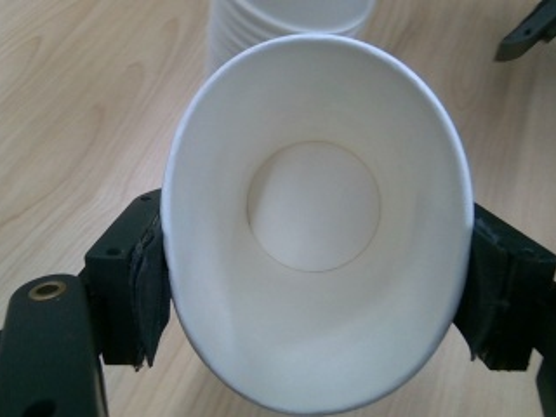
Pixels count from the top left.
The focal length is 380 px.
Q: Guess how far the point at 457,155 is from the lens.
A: 81 mm
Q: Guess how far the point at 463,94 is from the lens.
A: 313 mm
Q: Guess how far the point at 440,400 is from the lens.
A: 214 mm
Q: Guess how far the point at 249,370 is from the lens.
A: 83 mm
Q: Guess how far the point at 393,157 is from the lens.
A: 104 mm
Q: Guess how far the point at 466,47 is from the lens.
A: 337 mm
